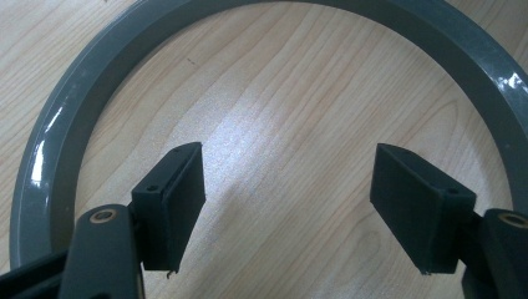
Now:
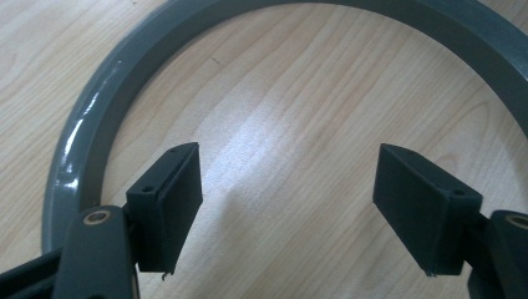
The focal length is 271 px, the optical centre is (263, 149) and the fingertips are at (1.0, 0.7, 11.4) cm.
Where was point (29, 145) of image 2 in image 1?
out of view
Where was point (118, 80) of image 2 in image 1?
[89, 82]
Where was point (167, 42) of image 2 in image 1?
[140, 43]
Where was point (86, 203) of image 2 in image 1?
[58, 210]
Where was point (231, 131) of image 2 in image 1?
[206, 132]
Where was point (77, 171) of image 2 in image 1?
[48, 177]
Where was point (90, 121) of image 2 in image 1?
[60, 125]
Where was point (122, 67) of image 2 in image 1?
[93, 69]
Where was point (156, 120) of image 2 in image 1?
[130, 122]
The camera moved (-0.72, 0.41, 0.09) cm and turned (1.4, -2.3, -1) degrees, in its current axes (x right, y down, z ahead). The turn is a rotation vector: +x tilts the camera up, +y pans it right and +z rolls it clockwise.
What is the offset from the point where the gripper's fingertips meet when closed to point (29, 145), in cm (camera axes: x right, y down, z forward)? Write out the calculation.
In image 1: out of view, so can't triangulate
Depth ~ 14.9 cm
Right of the camera = (x - centre x) * depth / focal length = (29 - 263) * 14.9 / 271 = -12.9 cm
Down from the camera = (y - centre y) * depth / focal length = (145 - 149) * 14.9 / 271 = -0.2 cm
From the fingertips = (right, down, depth) - fingertips = (-12.9, -0.2, 14.9) - (1.0, 0.7, 11.4) = (-13.9, -0.9, 3.5) cm
Would closing now pinch that exact spot? no
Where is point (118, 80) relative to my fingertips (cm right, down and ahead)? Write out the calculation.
In image 1: (89, 82)
Lens distortion: small
Corrected for the turn = (89, 82) rotated by (-1.4, 2.3, 1) degrees = (106, 88)
Parallax in x = 106 - 118 = -12 px
Pixels from centre = 106 - 263 = -157 px
Depth = (focal length * move right - pixels from centre * move ahead) / parallax = (271 * (-0.72) - (-157) * 0.09) / (-12) = (-195.12 - (-14.13)) / (-12) = -180.99 / (-12) = 15.1 cm
Right of the camera = (x - centre x) * depth / focal length = (118 - 263) * 15.1 / 271 = -8.1 cm
Down from the camera = (y - centre y) * depth / focal length = (80 - 149) * 15.1 / 271 = -3.8 cm
From the fingertips = (right, down, depth) - fingertips = (-8.1, -3.8, 15.1) - (1.0, 0.7, 11.4) = (-9.1, -4.5, 3.7) cm
Would closing now pinch that exact spot? no
